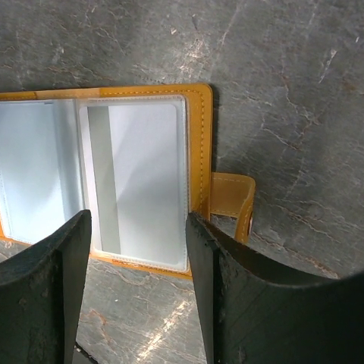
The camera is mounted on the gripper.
Given the gripper's current pointing direction, how far ahead of the fingertips is the white credit card at (143, 178)?
0.019m.
how much do we shift the wrist sideways to center the fingers on the white credit card at (143, 178)
Right by 0.003m.
